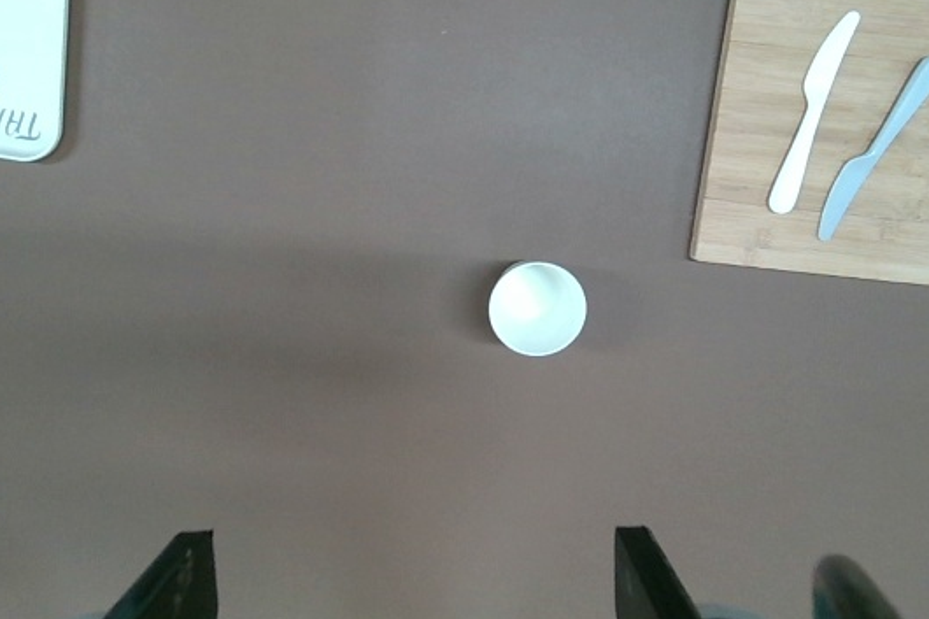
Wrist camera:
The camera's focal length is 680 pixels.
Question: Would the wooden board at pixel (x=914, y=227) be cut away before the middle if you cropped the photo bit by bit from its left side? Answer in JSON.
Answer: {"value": "no"}

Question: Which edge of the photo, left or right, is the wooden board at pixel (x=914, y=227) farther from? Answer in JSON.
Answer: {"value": "left"}

